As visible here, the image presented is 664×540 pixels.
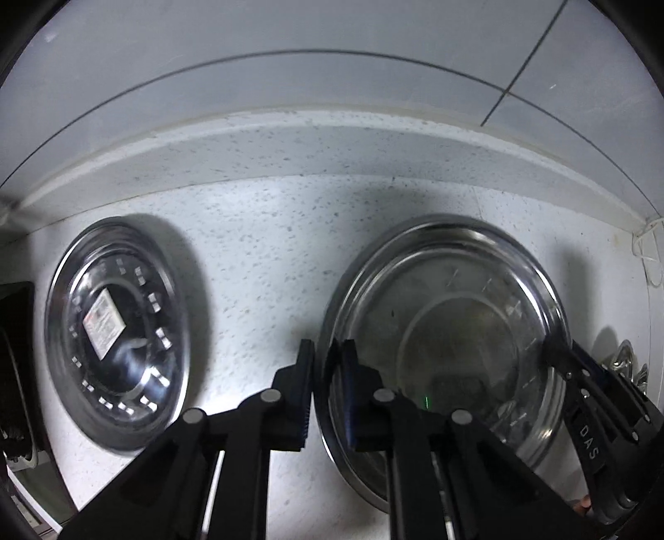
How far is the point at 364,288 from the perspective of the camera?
0.14 meters

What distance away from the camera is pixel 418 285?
0.476 ft

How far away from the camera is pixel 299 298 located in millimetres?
141

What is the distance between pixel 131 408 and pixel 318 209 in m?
0.18

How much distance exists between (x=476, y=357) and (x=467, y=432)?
0.10 m

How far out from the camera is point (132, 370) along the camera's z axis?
0.12m

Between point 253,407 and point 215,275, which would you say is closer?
point 253,407

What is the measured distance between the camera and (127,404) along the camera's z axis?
11.2cm

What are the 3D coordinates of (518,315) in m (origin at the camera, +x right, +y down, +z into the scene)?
(0.139, 0.026, 0.147)

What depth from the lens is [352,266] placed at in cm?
13.9

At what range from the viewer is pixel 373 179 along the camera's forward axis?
160mm

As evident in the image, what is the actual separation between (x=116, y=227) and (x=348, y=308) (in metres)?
0.16

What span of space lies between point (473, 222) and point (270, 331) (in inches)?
5.48

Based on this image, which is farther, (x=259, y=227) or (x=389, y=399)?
(x=259, y=227)

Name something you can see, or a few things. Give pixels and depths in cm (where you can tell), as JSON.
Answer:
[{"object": "raised backsplash ledge", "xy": [332, 146]}, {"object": "large steel plate", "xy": [448, 332], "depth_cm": 14.6}]

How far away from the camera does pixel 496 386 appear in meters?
0.13

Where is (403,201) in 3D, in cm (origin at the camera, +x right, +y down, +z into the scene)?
(4.9, -5.2, 15.8)
